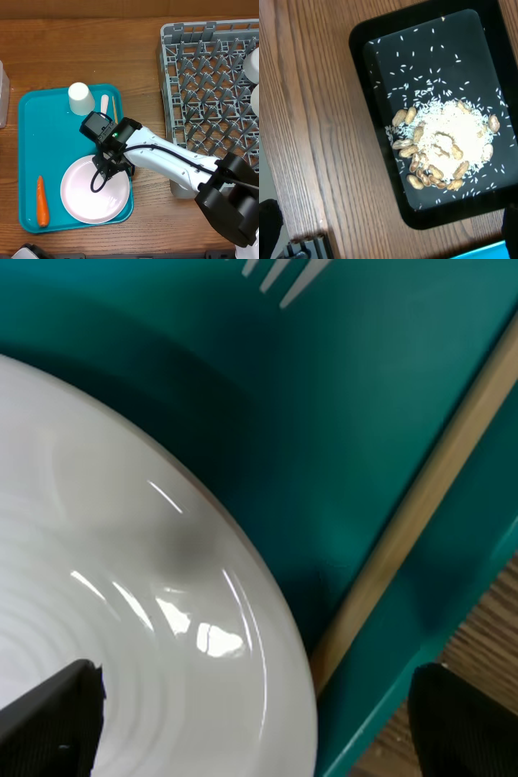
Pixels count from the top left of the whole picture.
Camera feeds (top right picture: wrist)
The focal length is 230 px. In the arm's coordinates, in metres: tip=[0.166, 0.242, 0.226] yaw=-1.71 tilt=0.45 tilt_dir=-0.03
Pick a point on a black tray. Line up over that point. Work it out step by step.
Black tray: pixel (377, 44)
Where the gripper would land: (400, 152)
Gap right in the image ~ -0.033 m
Gap up in the image ~ 0.150 m
Image right, in the arm's axes = (cos(yaw), sin(yaw)) = (cos(-1.71), sin(-1.71)) = (-0.139, -0.990)
Image up, in the arm's axes = (-sin(yaw), cos(yaw)) = (0.990, -0.139)
Move = gap right * image right + gap up * image up = -0.033 * (-0.139, -0.990) + 0.150 * (0.990, -0.139) = (0.153, 0.012) m
Target = tip + move = (0.166, 0.242) + (0.153, 0.012) = (0.319, 0.254) m
Distance to move = sqrt(0.153**2 + 0.012**2) = 0.153 m
Lined up already (within 0.02 m)? 0.153 >= 0.02, so no
